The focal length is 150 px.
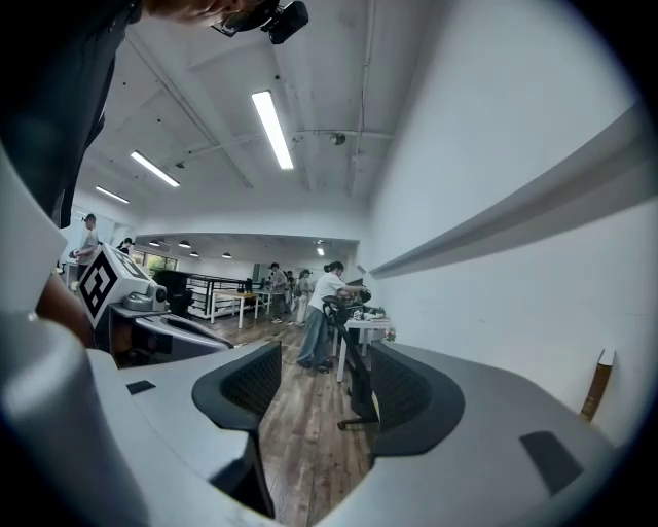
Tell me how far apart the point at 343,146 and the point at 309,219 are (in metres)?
1.466

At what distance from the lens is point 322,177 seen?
279.7 cm

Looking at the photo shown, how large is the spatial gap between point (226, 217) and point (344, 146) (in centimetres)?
287.1

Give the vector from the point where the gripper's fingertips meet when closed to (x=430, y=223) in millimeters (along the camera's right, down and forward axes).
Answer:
(701, -337, 823)

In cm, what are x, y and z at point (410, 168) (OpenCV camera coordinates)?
(75.5, -88.8, 119.1)

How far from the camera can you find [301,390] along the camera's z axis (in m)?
1.324

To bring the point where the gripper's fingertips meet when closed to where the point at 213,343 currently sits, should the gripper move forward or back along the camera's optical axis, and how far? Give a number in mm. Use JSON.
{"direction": "forward", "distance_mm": 22}

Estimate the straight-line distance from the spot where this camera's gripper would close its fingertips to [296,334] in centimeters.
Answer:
338.3

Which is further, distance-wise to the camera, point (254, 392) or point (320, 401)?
point (320, 401)

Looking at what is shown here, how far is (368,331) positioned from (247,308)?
3.635 m

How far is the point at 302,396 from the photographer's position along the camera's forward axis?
4.039 feet

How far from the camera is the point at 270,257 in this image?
4.466 meters

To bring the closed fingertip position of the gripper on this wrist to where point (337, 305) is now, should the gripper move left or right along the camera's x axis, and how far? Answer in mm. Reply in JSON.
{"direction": "right", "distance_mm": 66}

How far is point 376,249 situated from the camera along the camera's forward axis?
7.501 ft

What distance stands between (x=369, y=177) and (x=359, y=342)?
2.912 m

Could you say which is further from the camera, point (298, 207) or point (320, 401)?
point (298, 207)

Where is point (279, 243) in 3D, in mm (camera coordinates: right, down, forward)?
(-1451, -671, 4537)

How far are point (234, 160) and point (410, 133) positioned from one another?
2931 millimetres

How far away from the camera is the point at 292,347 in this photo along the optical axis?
7.934ft

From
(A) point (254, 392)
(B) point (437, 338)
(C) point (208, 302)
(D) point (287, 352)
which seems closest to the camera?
(A) point (254, 392)

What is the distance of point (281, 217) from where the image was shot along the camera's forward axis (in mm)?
3058

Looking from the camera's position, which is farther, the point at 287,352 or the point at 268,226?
the point at 268,226

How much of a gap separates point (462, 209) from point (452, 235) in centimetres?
20.4

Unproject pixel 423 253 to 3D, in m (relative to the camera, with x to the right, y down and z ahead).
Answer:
(0.844, -0.107, 1.257)

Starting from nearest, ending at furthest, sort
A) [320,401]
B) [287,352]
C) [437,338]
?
[437,338]
[320,401]
[287,352]

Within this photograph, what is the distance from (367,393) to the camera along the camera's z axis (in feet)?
2.376

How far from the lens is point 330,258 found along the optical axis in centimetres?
444.7
